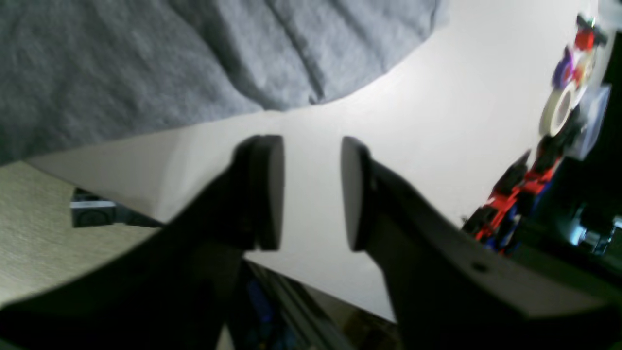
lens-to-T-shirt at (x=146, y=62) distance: 15 cm
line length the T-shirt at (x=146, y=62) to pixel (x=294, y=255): 22 cm
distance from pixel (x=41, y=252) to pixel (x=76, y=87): 93 cm
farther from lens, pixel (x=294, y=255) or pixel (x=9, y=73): pixel (x=294, y=255)
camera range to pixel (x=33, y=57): 13 cm
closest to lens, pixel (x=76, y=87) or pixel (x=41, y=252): pixel (x=76, y=87)
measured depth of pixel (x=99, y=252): 84 cm
